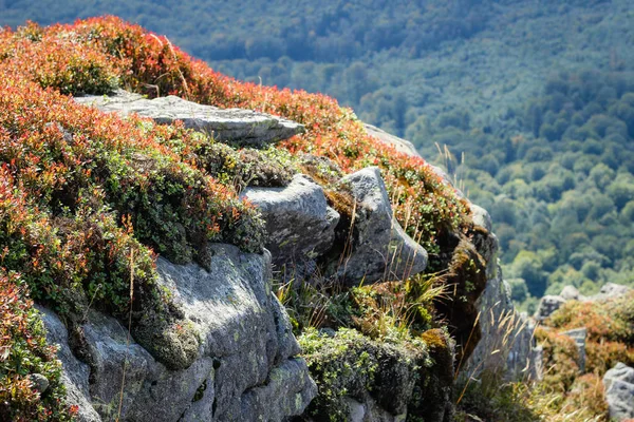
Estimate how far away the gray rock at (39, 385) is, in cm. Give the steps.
Edges: (40, 373), (40, 394)
Physical span ≈ 11.8 cm
Span in pixels = 394 − 373 = 21 px
Focal length ≈ 710 px
Distance = focal length × physical span ÷ span in pixels = 710 × 11.8 ÷ 21 = 399.0 cm
